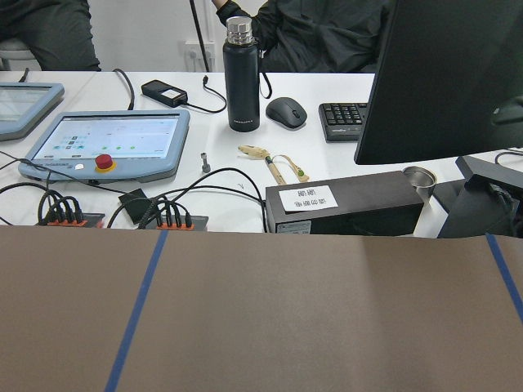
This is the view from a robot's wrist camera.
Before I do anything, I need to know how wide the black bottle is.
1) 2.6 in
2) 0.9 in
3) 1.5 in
1
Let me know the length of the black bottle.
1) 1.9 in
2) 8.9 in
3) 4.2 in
2
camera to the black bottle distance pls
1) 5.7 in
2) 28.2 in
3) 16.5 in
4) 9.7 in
2
